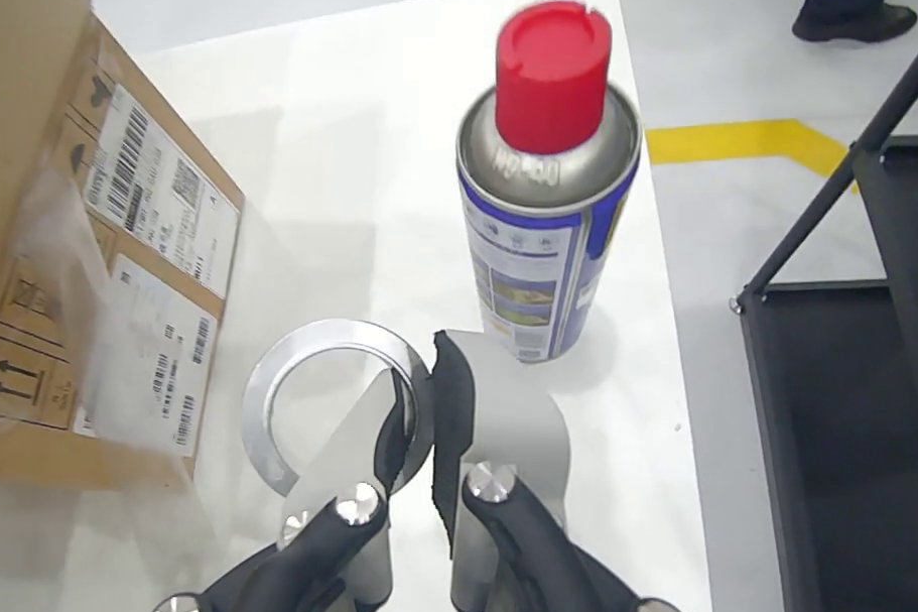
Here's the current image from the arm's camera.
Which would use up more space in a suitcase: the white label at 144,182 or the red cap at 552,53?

The white label.

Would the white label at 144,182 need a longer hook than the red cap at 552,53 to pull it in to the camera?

Yes.

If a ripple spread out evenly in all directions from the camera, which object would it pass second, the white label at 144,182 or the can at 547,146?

The white label.

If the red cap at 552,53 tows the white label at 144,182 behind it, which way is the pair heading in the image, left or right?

Right.

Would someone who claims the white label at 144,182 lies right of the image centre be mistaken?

Yes.

